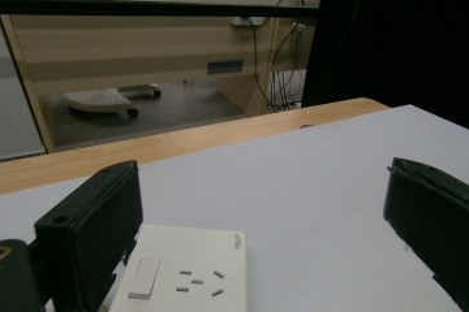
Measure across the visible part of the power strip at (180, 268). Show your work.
Actual size ≈ 8.3 cm
Edges: (127, 268), (245, 268)
Size in pixels = 245 - 127 = 118 px
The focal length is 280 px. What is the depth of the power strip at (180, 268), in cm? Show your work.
Depth = focal length × actual size / size in pixels = 280 × 8.3 / 118 = 19.7 cm
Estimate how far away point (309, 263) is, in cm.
24.2
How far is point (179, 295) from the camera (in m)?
0.183
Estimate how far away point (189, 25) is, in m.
1.316
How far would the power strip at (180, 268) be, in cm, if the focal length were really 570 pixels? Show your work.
Depth = focal length × actual size / size in pixels = 570 × 8.3 / 118 = 40.1 cm
